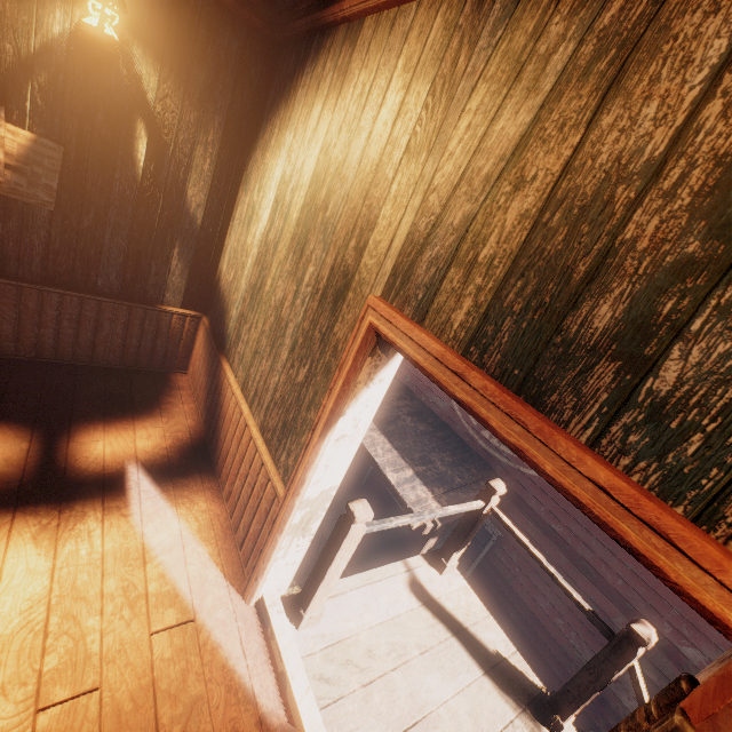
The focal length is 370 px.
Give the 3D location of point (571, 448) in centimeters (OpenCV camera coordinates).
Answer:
(59, 24, 105)

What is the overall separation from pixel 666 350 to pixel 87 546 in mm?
3345

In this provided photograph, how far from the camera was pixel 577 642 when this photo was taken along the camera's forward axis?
6066 millimetres

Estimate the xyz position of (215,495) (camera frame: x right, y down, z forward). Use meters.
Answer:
(-1.35, 1.16, 3.28)

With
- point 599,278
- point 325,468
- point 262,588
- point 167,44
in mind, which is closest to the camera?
point 599,278

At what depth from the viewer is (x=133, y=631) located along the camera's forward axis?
2.19m

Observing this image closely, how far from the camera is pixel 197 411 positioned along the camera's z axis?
421 centimetres

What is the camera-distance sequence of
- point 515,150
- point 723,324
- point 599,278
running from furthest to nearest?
point 515,150, point 599,278, point 723,324

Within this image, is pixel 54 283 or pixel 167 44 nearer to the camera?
pixel 167 44

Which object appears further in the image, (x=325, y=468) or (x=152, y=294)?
(x=152, y=294)

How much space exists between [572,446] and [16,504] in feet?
11.3

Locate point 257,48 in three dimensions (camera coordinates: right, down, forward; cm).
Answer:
(-103, -303, 349)

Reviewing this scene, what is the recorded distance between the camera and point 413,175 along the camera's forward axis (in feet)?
5.98

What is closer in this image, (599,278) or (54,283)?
(599,278)

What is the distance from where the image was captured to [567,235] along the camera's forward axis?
47.3 inches

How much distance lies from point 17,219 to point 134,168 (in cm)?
109

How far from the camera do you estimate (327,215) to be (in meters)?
2.44

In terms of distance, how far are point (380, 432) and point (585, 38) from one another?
7039 mm

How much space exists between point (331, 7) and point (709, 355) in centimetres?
314

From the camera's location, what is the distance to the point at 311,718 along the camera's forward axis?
209cm

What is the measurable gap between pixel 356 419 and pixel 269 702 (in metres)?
1.75

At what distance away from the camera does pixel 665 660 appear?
17.0 feet

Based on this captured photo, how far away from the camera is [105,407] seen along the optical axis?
368cm
